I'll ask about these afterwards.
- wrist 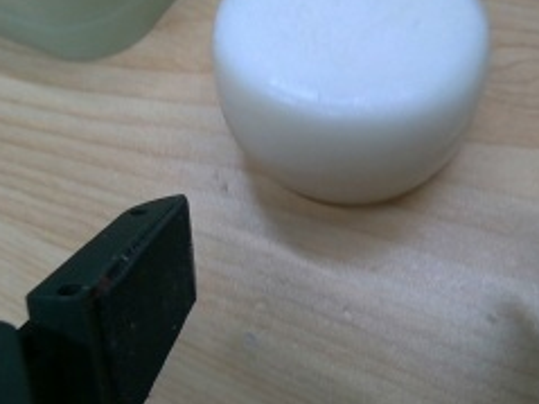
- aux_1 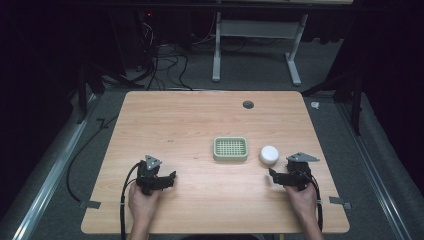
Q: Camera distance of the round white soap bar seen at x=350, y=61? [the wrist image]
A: That's 3.9 inches.
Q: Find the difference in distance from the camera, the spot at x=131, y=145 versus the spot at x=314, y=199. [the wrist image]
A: My estimate is 0.9 inches.
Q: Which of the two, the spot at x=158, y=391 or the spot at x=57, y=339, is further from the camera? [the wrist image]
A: The spot at x=158, y=391 is further.
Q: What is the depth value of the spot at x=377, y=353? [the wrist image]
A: 4.2 inches or so.
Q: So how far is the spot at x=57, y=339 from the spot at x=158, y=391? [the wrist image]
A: It's about 2.0 inches.
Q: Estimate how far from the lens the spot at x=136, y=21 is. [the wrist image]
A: Close to 6.3 inches.
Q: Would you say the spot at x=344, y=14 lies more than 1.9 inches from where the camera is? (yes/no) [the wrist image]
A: Yes
